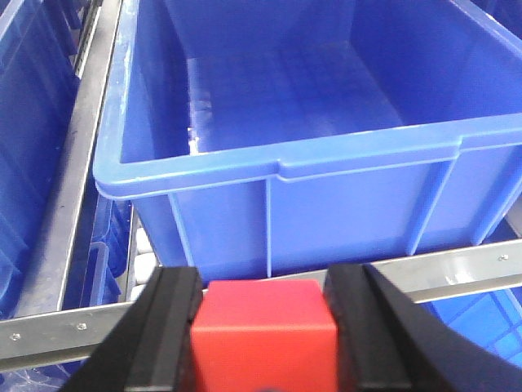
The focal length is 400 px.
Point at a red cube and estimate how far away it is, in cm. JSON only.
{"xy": [263, 334], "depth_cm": 8.9}
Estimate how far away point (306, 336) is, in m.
0.089
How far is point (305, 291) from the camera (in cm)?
10.9
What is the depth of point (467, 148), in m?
0.272
